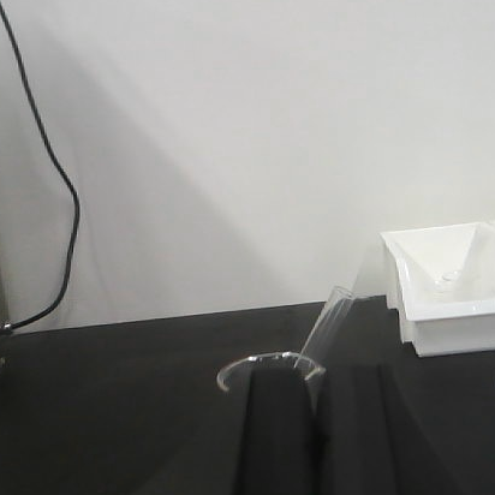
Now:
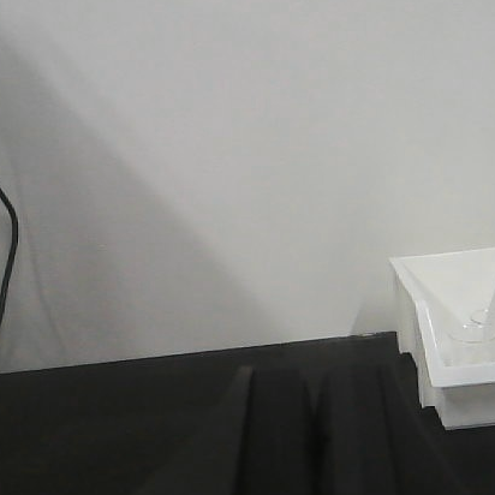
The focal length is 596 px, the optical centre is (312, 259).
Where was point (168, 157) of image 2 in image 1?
[201, 151]
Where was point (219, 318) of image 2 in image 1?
[241, 284]
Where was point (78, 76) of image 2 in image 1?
[129, 85]
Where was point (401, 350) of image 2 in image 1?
[389, 306]
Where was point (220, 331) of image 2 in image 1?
[242, 294]
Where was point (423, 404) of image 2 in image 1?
[403, 340]
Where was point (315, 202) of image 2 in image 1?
[320, 187]
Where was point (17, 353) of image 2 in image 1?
[76, 312]
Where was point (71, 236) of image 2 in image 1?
[121, 215]
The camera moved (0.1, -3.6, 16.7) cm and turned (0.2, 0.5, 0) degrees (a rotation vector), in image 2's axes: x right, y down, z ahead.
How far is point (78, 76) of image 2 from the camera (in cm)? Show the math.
Match in image 1: (129, 85)
Lens distortion: small
Corrected for the turn = (129, 85) rotated by (-0.2, -0.5, 0) degrees = (123, 87)
Disparity in x = 123 − 78 = 45 px
Pixels from centre = 123 − 312 = -189 px
Depth = (focal length × move right − pixels from centre × move ahead) / disparity = (596 × 0.1 − (-189) × 16.7) / 45 = (59.6 − (-3156.3)) / 45 = 3215.9 / 45 = 71.5 cm
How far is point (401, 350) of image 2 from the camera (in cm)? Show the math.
Match in image 1: (389, 306)
Lens distortion: small
Corrected for the turn = (389, 306) rotated by (-0.2, -0.5, 0) degrees = (384, 308)
Disparity in y = 308 − 350 = -42 px
Pixels from centre = 308 − 259 = 49 px
Depth = (focal length × move down − pixels from centre × move ahead) / disparity = (596 × (-3.6) − 49 × 16.7) / (-42) = (-2145.6 − 818.3) / (-42) = -2963.9 / (-42) = 70.6 cm
